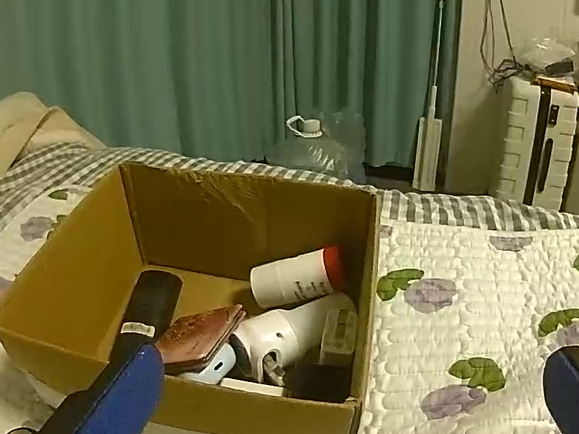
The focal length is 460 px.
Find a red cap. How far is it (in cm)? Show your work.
Location: (333, 269)
Edge pixels: (330, 245), (336, 290)
Apparent size = √((336 − 330)² + (290 − 245)²) = 45 px
True size ≈ 3.5 cm
Depth = focal length × true size / apparent size = 460 × 3.5 / 45 = 35.8 cm
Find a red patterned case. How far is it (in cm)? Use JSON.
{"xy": [199, 330], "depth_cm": 30.6}
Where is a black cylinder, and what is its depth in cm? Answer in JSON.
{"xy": [150, 300], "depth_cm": 34.6}
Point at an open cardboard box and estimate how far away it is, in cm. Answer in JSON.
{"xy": [60, 285], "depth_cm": 27.1}
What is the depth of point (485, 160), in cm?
212.3
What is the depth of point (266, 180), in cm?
34.8
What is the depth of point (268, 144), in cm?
234.8
